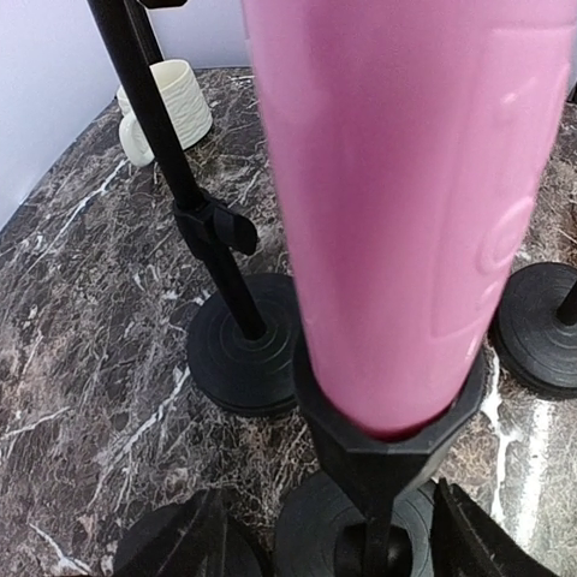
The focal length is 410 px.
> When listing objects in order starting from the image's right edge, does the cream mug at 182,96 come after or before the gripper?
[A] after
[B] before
[A]
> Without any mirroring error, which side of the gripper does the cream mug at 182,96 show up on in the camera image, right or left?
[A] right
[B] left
[B]
